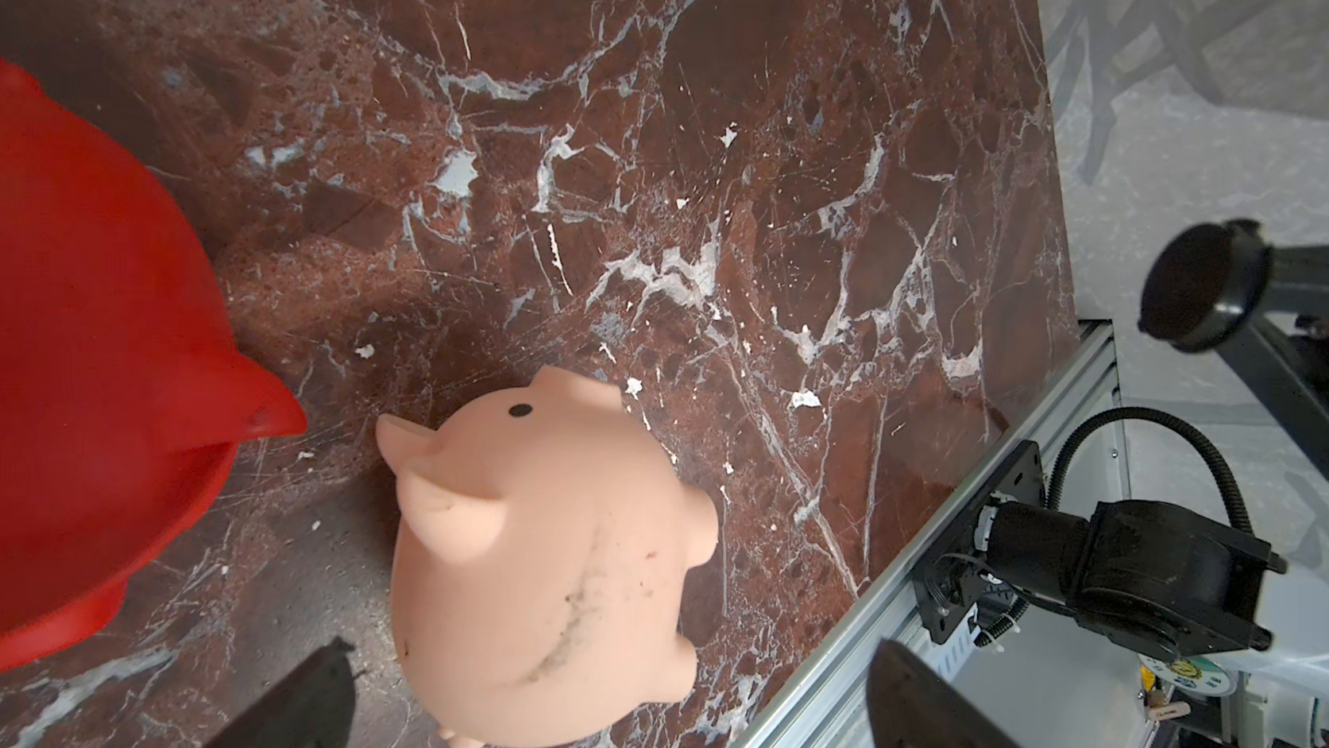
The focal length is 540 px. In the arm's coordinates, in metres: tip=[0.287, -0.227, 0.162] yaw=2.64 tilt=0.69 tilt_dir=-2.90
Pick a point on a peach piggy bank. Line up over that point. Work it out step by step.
Peach piggy bank: at (554, 532)
Going straight down, the gripper lands at: (492, 561)
Error right in the image: about 0.016 m
Error up in the image: about 0.006 m
Image right, in the arm's axes = (cos(yaw), sin(yaw)) = (cos(2.64), sin(2.64)) = (-0.877, 0.481)
Image up, in the arm's axes = (-sin(yaw), cos(yaw)) = (-0.481, -0.877)
Move = error right * image right + error up * image up = 0.016 * (-0.877, 0.481) + 0.006 * (-0.481, -0.877) = (-0.017, 0.002) m
Target = tip + move = (0.287, -0.227) + (-0.017, 0.002) = (0.270, -0.225) m
Distance to move = sqrt((-0.017)^2 + 0.002^2) = 0.017 m
Lined up already (within 0.02 m)? 0.017 < 0.02, so yes
